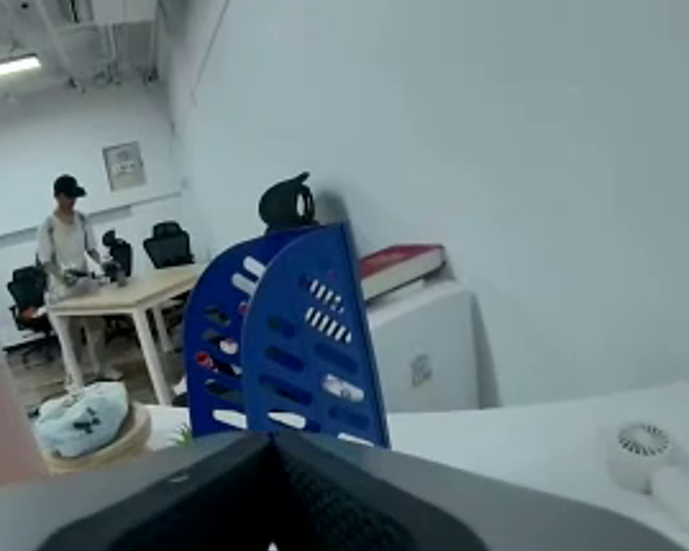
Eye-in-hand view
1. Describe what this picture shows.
A white tabletop against a pale wall holds a blue slotted file holder, a red book on a white object and a white handheld fan, while a person in a black cap stands at a wooden-topped table in the background.
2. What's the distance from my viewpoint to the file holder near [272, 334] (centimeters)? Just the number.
24
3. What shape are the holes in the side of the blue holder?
They are elongated slots with rounded ends.
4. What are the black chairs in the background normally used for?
Sitting at a desk or table
